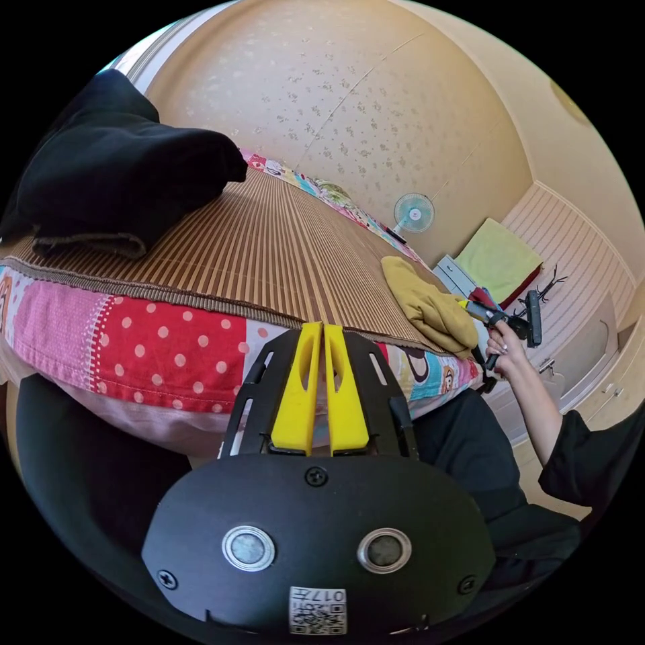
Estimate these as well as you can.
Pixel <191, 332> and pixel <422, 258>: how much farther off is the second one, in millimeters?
Pixel <422, 258> is farther by 1819 mm.

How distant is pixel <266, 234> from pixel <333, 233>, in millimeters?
~261 mm

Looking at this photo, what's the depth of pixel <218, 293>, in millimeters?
141 mm from the camera.

